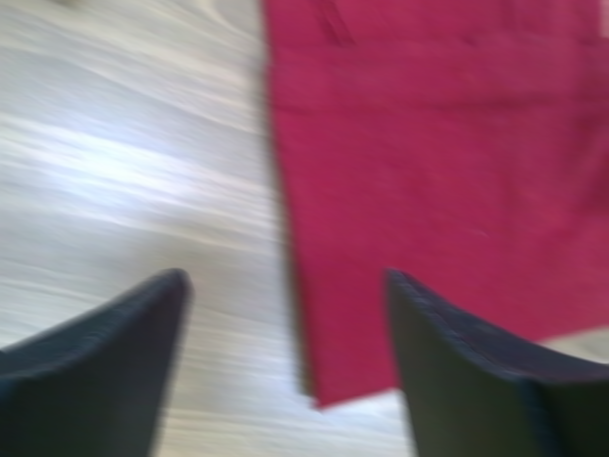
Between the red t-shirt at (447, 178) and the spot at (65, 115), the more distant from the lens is the red t-shirt at (447, 178).
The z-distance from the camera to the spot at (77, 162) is 22.8 centimeters.
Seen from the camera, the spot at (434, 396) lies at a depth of 9.9 centimeters.
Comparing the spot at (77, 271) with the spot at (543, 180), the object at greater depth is the spot at (543, 180).
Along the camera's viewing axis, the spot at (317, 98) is 26.1 centimeters out.
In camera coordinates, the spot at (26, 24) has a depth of 22.0 centimeters.
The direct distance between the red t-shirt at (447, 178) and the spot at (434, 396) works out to 20.8 centimeters.
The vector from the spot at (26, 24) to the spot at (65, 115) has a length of 4.7 centimeters.
